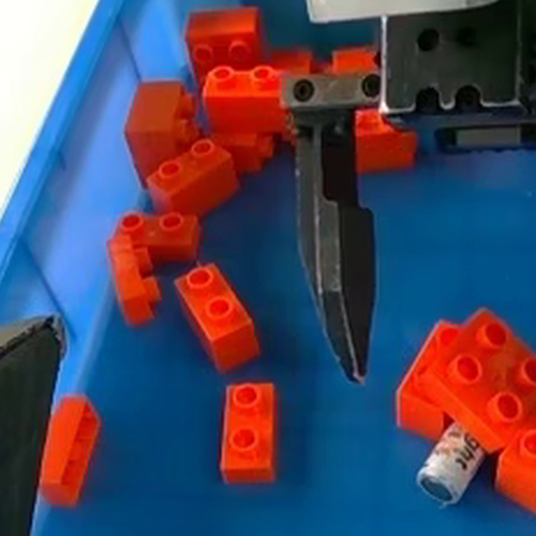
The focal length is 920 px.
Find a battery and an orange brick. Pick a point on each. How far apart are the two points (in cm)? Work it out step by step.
Battery: at (458, 456), depth ≈ 25.2 cm
Orange brick: at (72, 433), depth ≈ 27.1 cm
Gap in the image plane ≈ 11.1 cm
Depth gap = 27.1 − 25.2 = 1.9 cm
Straight-line distance = √(gap in the image plane² + depth gap²) = √(11.1² + 1.9²) = 11.3 cm
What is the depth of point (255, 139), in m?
0.344
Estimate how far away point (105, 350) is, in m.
0.307
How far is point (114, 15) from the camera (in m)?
0.338
